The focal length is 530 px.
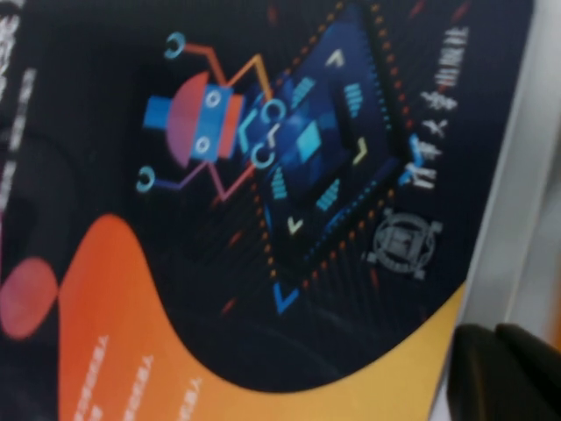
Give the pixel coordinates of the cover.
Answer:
(264, 175)

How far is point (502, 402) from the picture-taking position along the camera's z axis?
84 millimetres

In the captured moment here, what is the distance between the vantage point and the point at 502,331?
110 millimetres

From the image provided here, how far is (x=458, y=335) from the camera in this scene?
11.4 cm

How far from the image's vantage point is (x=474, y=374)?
9.8cm

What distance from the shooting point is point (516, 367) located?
0.311ft
